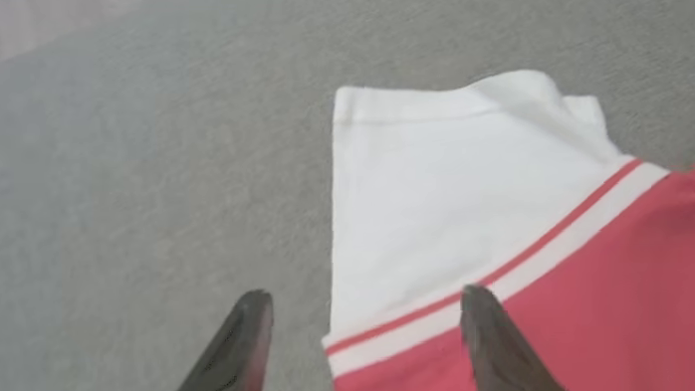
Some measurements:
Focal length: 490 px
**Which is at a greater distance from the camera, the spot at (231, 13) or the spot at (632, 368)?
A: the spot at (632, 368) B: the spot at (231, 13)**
B

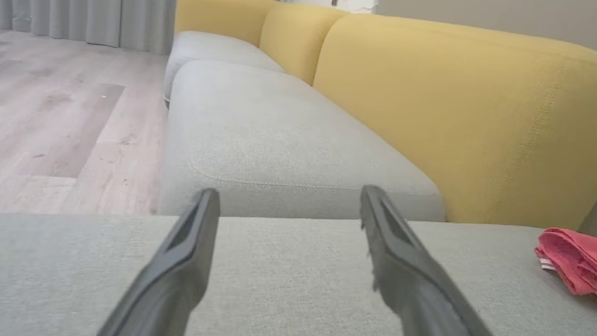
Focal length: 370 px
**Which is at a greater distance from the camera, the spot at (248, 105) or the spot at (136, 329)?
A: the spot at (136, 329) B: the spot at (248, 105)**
B

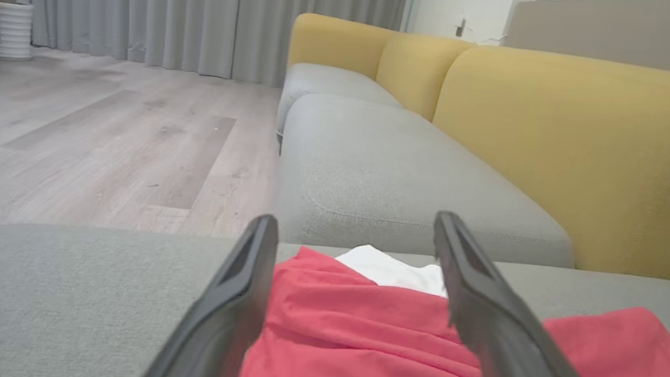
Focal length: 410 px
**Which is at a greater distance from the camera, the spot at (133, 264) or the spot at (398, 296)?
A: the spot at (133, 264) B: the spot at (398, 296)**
A

